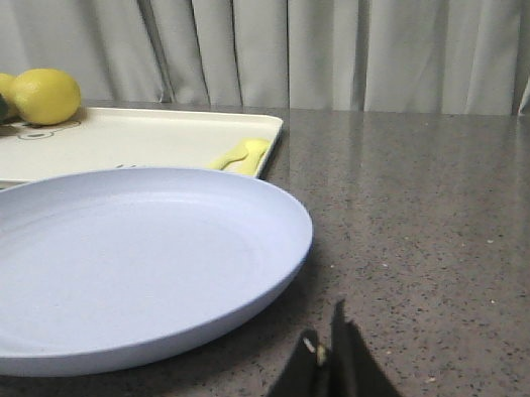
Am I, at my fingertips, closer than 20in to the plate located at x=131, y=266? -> yep
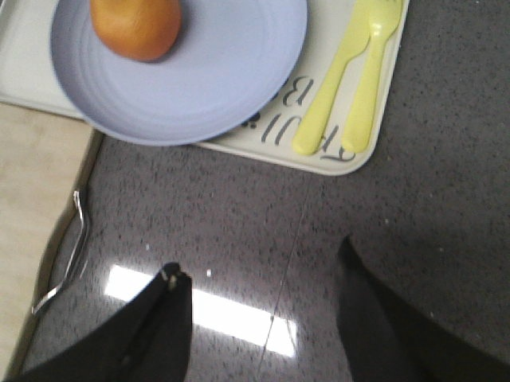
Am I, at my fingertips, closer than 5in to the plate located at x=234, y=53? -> nope
